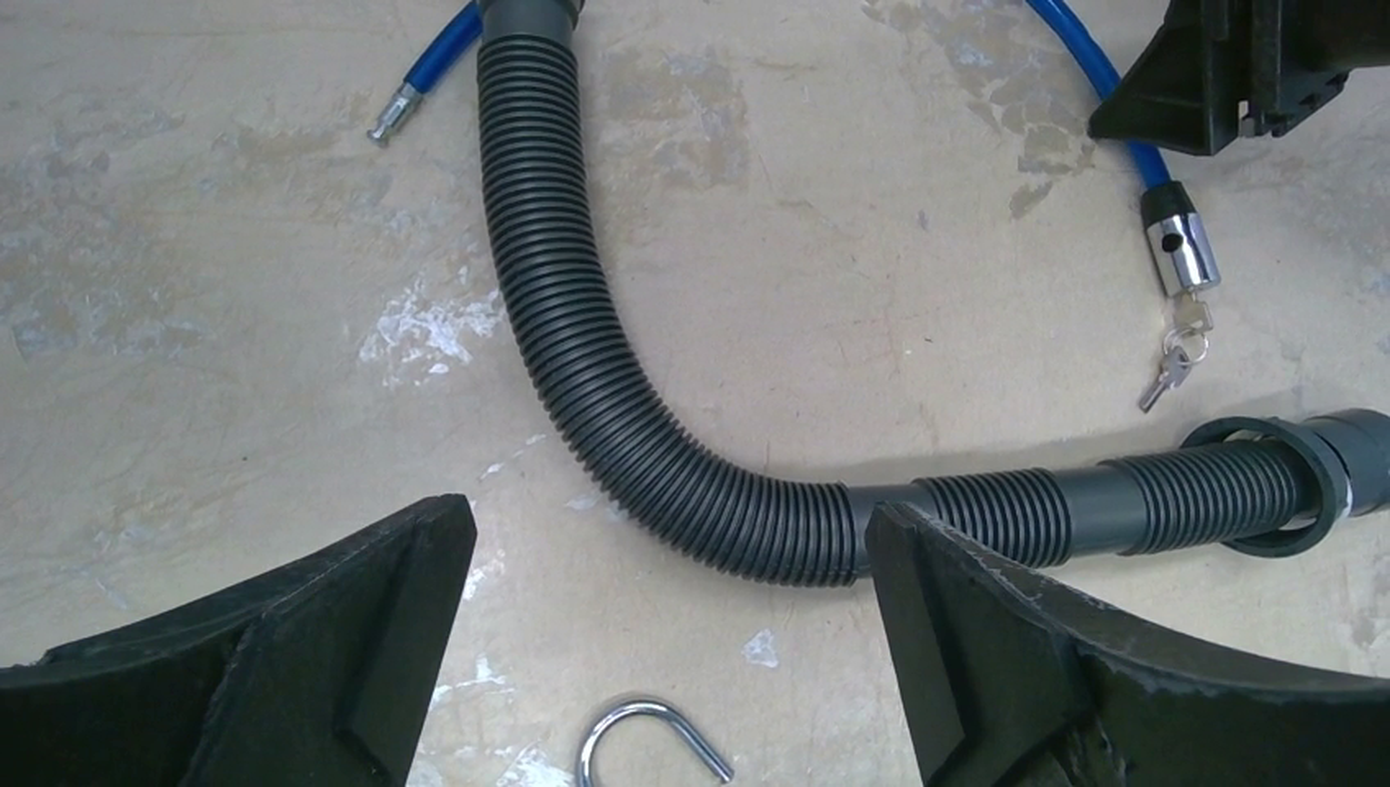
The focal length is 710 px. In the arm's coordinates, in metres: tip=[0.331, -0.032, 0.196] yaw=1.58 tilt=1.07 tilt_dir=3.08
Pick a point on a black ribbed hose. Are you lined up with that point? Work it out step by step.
Black ribbed hose: pixel (769, 528)
Going straight down, the gripper lands at: (635, 537)
Gap right in the picture ≈ 0.054 m
Gap up in the picture ≈ 0.004 m
Picture right, in the arm's axes = (cos(yaw), sin(yaw)) = (cos(1.58), sin(1.58)) = (-0.009, 1.000)
Picture up, in the arm's axes = (-sin(yaw), cos(yaw)) = (-1.000, -0.009)
Move = gap right * picture right + gap up * picture up = 0.054 * (-0.009, 1.000) + 0.004 * (-1.000, -0.009) = (-0.004, 0.054) m
Target = tip + move = (0.331, -0.032) + (-0.004, 0.054) = (0.327, 0.022) m
Length of the move = sqrt((-0.004)^2 + 0.054^2) = 0.054 m
Lined up (within 0.02 m)? 0.054 >= 0.02, so no
